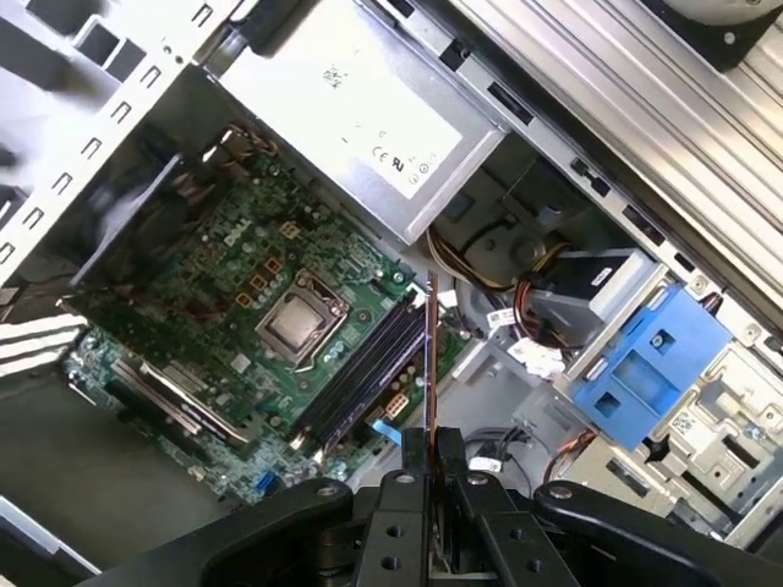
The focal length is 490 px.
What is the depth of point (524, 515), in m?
0.097
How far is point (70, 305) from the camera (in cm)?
32.1
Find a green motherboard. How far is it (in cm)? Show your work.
Pixel: (264, 302)
Endpoints: (162, 448), (353, 225)
Apparent span = √((353 - 162)² + (448 - 225)²) = 294 px
Real span ≈ 24.4 cm
Depth = focal length · real span / apparent span = 490 · 24.4 / 294 = 40.7 cm
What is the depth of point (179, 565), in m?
0.079
